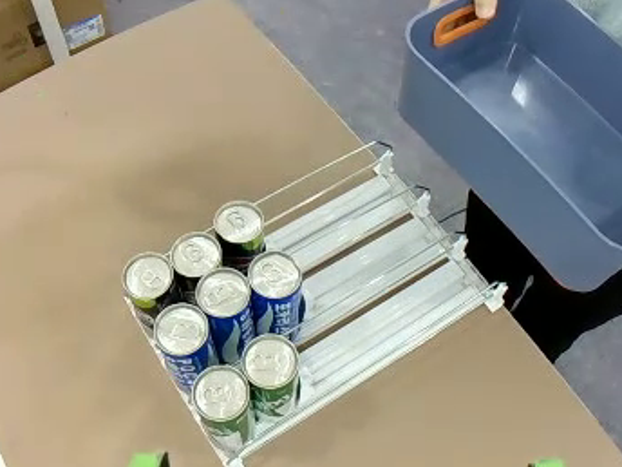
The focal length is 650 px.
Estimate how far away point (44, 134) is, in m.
0.844
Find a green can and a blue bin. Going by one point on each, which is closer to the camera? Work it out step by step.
Green can: at (272, 355), depth ≈ 58.4 cm
Blue bin: at (568, 138), depth ≈ 65.6 cm
Depths: 58.4 < 65.6
Closer to the camera: green can
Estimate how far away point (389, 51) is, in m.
2.140
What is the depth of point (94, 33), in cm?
197.5
